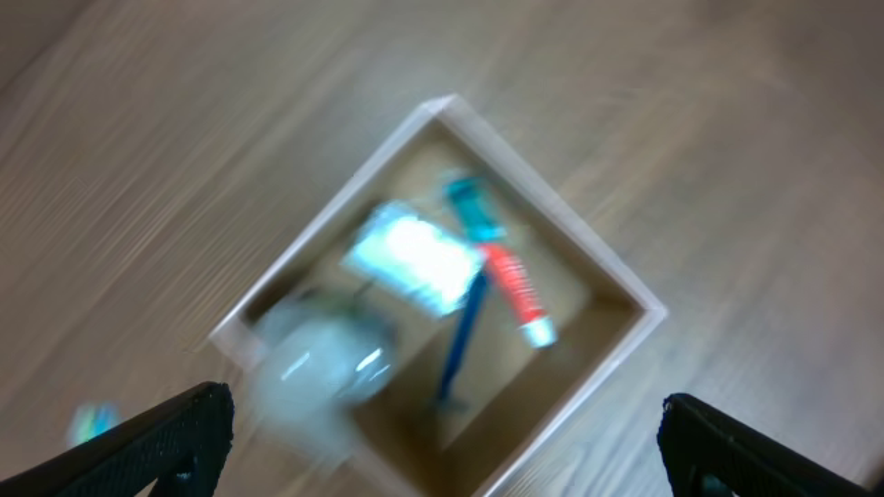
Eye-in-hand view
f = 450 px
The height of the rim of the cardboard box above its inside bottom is 101 millimeters.
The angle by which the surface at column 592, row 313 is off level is 89 deg.
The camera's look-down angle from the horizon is 87 deg.
